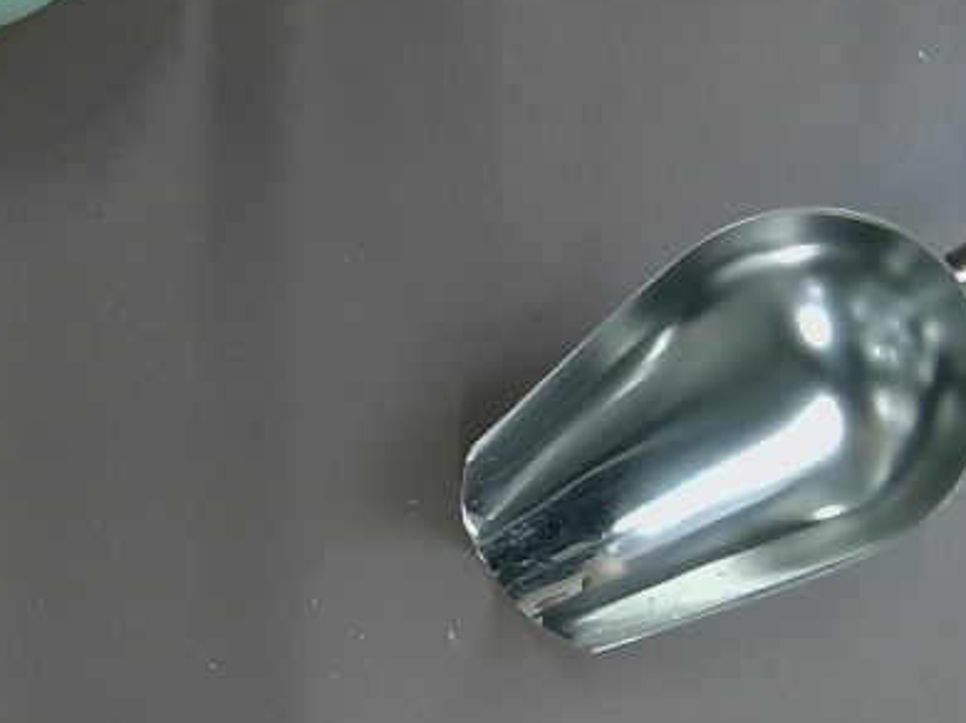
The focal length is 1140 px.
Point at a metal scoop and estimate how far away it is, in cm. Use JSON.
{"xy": [736, 439], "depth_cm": 32.1}
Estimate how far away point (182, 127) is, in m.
0.353
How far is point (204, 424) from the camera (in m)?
0.355
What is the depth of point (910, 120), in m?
0.343
